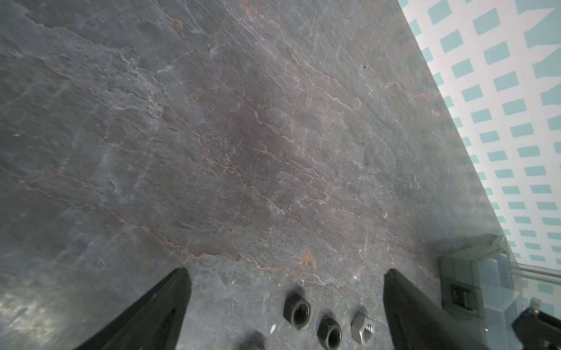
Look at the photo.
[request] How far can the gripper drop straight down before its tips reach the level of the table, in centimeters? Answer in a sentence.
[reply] The tips are 7.1 cm up.
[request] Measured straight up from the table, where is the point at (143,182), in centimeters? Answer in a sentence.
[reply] Its height is 0.0 cm.
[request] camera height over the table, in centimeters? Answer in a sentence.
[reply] The camera is at 15.7 cm.
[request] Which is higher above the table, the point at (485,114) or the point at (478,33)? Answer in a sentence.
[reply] The point at (478,33) is higher.
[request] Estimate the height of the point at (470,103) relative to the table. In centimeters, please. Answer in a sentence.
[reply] Its height is 2.7 cm.
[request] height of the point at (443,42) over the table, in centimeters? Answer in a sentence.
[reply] It's 2.6 cm up.
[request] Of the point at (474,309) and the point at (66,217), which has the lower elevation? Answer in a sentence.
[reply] The point at (66,217) is lower.
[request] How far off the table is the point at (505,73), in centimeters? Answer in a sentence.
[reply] Its height is 8.9 cm.
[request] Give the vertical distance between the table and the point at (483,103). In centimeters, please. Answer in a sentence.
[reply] Its height is 4.6 cm.
